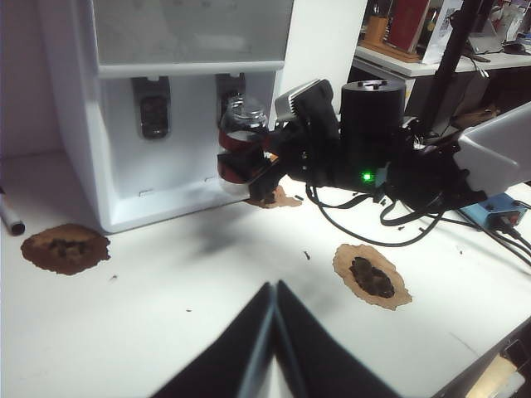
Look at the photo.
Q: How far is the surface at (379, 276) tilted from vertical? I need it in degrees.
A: Around 90°
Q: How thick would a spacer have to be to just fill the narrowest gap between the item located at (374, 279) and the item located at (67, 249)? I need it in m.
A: Around 0.294m
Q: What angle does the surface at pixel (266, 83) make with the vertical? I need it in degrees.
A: Around 4°
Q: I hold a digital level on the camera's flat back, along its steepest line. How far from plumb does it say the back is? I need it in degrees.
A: Around 35°
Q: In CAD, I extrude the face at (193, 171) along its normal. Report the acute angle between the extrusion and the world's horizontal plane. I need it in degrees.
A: Around 4°
